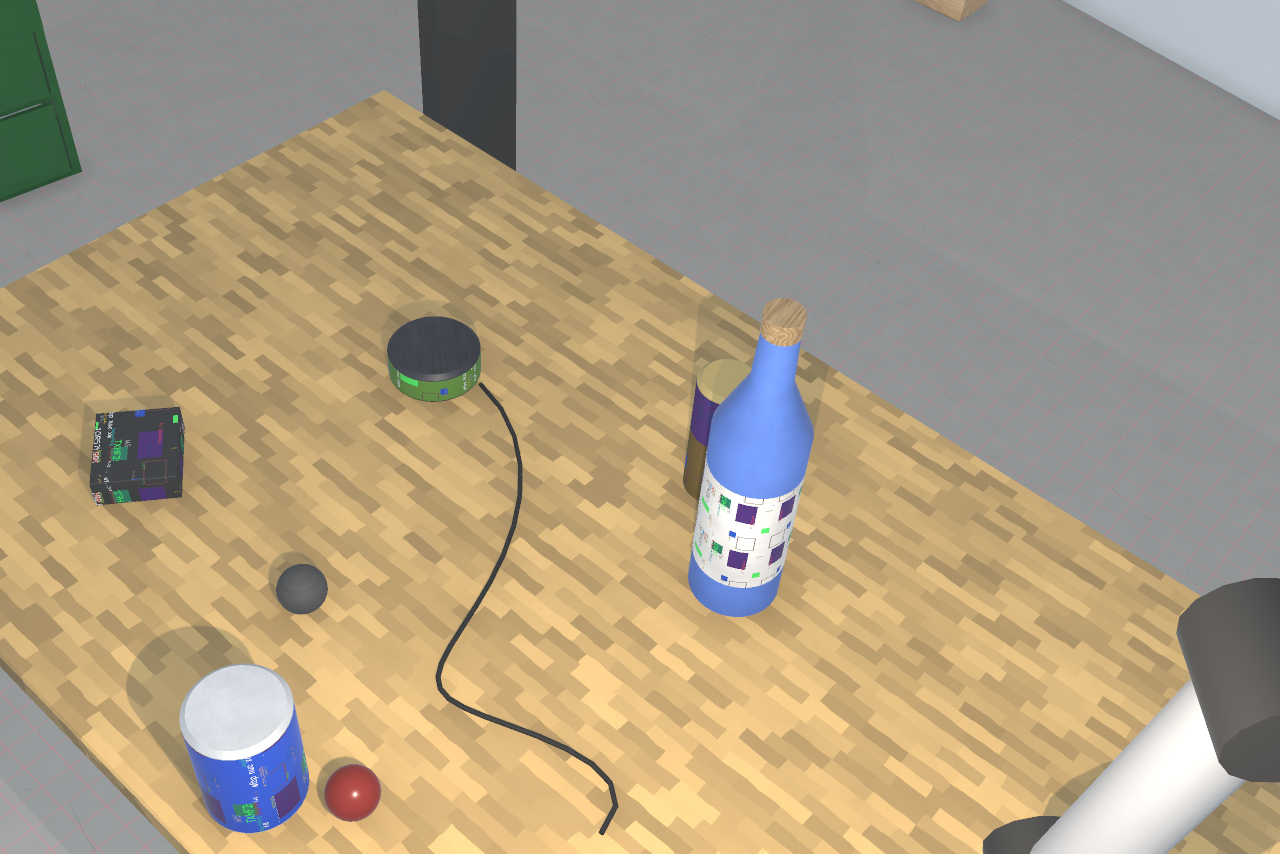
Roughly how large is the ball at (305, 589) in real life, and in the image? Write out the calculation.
Real size ≈ 3.9 cm
Edges: (276, 589), (327, 589)
Apparent size = 327 - 276 = 51 px
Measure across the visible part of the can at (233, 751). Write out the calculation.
Real size ≈ 7.0 cm
Edges: (192, 763), (299, 733)
Apparent size = √((299 - 192)² + (763 - 733)²) = 111 px
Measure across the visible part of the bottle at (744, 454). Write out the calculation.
Real size ≈ 7.2 cm
Edges: (708, 446), (805, 468)
Apparent size = √((805 - 708)² + (468 - 446)²) = 99 px
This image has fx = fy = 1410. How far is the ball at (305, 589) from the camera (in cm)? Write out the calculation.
Depth = focal length · real size / apparent size = 1410 · 3.9 / 51 = 107.8 cm
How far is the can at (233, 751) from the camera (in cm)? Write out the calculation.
Depth = focal length · real size / apparent size = 1410 · 7.0 / 111 = 88.9 cm
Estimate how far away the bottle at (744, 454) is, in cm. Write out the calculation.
Depth = focal length · real size / apparent size = 1410 · 7.2 / 99 = 102.5 cm
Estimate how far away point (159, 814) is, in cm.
99.9
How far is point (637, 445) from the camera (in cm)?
127.0
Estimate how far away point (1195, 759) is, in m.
0.661
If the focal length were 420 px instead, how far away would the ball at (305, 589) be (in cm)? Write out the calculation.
Depth = focal length · real size / apparent size = 420 · 3.9 / 51 = 32.1 cm
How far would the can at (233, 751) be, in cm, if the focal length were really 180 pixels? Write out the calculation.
Depth = focal length · real size / apparent size = 180 · 7.0 / 111 = 11.4 cm
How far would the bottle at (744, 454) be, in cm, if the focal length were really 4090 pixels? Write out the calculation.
Depth = focal length · real size / apparent size = 4090 · 7.2 / 99 = 297.5 cm
